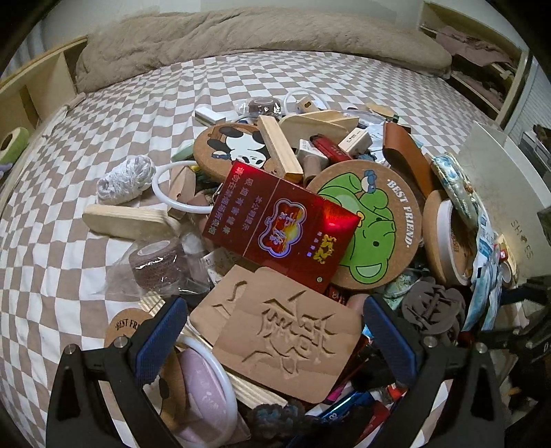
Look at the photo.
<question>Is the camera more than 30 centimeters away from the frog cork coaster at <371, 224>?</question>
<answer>no</answer>
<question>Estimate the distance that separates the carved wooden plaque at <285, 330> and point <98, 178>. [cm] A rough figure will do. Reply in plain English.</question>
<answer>~32 centimeters</answer>
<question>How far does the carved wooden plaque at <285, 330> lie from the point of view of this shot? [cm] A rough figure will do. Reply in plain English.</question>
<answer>Its depth is about 11 centimeters.</answer>
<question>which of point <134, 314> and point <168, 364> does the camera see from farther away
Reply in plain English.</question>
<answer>The farther one is point <134, 314>.</answer>
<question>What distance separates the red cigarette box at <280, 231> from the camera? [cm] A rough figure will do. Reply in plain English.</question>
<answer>13 centimeters or so.</answer>
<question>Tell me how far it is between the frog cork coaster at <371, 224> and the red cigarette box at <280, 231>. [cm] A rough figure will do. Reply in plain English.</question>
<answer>The distance is about 7 centimeters.</answer>
